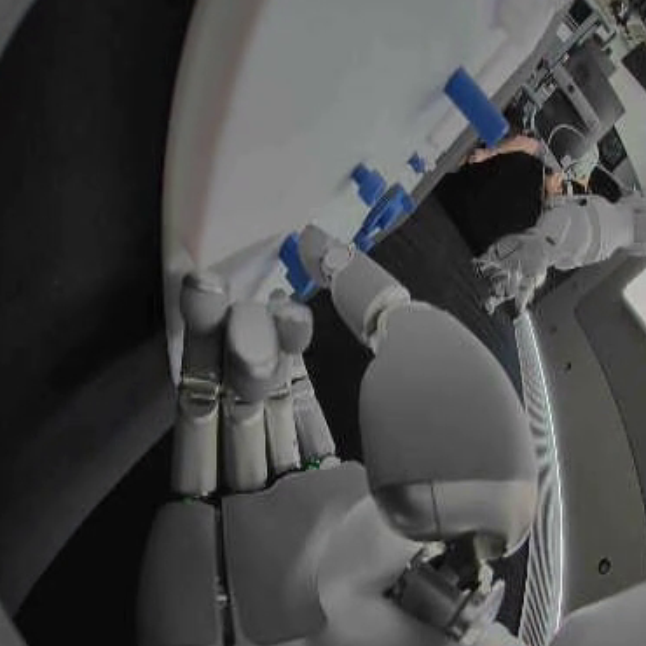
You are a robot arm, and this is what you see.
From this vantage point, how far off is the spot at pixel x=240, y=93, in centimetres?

3.0 centimetres

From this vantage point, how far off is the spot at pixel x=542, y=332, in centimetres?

205.2 centimetres

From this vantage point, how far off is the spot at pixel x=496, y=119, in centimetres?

7.9 centimetres

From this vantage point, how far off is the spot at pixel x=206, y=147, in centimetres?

3.7 centimetres

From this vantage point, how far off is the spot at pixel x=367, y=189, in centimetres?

9.9 centimetres

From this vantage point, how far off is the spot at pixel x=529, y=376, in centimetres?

183.3 centimetres

